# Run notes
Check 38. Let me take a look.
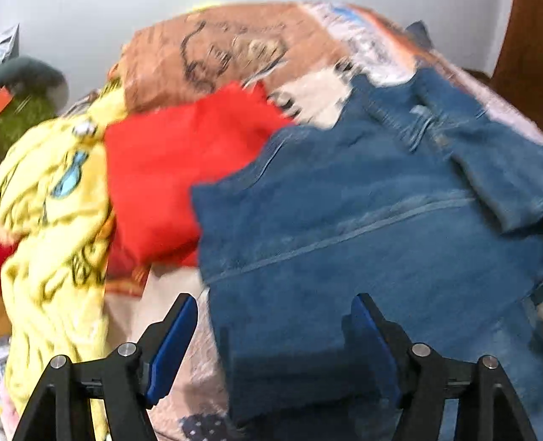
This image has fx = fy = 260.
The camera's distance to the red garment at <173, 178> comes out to 24.9cm.
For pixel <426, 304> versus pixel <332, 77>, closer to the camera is pixel <426, 304>.
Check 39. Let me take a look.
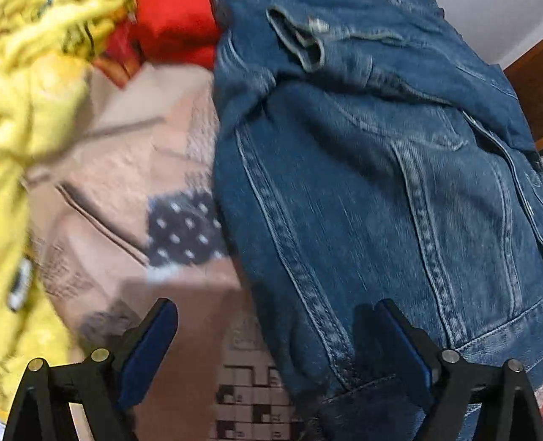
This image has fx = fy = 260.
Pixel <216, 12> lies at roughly 16.3cm from the camera.
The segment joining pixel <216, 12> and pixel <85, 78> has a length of 11.9cm.
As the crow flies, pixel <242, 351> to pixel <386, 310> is 7.6cm.
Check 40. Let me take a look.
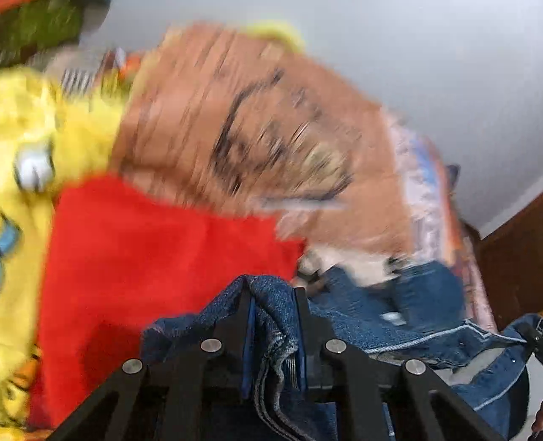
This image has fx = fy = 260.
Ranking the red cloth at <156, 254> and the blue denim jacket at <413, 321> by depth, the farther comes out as the blue denim jacket.
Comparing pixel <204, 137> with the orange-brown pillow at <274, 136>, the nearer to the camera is pixel <204, 137>.
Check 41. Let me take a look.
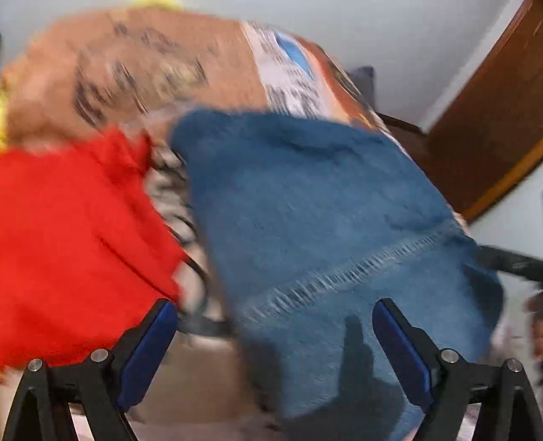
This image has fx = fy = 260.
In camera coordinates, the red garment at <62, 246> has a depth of 16.7cm.
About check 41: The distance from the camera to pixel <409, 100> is 161.1cm.
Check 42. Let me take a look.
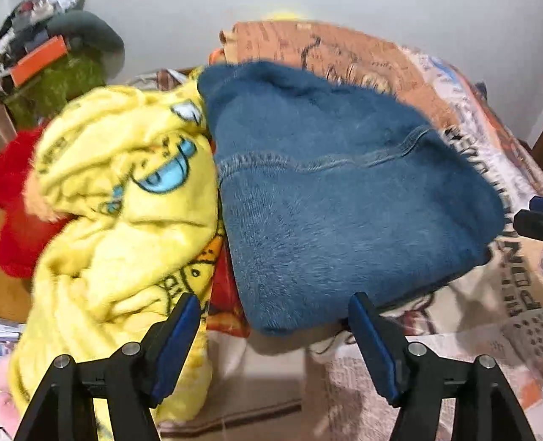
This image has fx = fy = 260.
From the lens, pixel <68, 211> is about 23.1cm away.
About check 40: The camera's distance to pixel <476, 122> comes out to 102.5cm.
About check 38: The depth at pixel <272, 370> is 13.2cm.
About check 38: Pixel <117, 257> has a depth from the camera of 24.9cm.
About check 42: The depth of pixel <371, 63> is 44.8cm.
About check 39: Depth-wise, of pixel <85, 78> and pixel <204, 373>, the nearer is pixel <204, 373>.
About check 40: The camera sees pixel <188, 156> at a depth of 25.5cm.
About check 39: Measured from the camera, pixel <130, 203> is 12.7cm away.
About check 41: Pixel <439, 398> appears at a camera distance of 4.6cm.
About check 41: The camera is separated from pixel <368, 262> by 16.9cm.
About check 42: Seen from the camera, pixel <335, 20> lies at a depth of 93.8cm.
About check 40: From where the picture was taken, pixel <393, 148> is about 43.2cm away.
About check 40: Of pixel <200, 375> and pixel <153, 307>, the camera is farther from pixel <153, 307>.
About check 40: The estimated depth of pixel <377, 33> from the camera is 82.1cm.
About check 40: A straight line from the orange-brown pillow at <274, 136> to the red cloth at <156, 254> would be 19.9cm long.
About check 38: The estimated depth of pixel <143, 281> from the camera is 25.7cm.
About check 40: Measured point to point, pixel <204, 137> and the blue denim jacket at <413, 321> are 28.7cm apart.
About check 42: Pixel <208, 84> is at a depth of 26.5cm.
